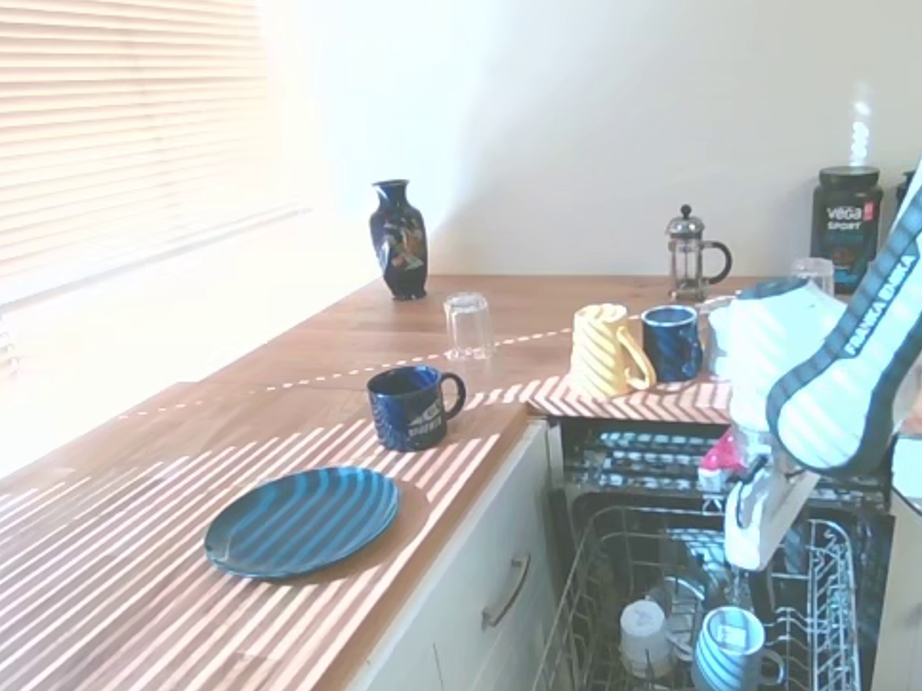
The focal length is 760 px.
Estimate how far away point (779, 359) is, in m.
0.69
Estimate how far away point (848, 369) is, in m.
0.57
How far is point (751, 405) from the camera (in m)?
0.72
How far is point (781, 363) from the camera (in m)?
0.69
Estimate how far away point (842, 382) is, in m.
0.57
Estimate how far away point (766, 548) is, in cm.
72.4
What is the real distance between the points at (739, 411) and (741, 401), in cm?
1.1
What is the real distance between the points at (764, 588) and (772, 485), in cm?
12.4
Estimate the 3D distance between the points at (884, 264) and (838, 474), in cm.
16.9
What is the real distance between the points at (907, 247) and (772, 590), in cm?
39.8
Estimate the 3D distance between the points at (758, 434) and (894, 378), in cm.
18.4
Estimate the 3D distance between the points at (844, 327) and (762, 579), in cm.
31.7
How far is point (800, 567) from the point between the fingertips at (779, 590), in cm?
4.2
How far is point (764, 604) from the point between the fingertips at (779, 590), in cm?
5.4
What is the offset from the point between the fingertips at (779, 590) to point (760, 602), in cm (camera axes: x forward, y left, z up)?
-4.5, 3.2, 0.1
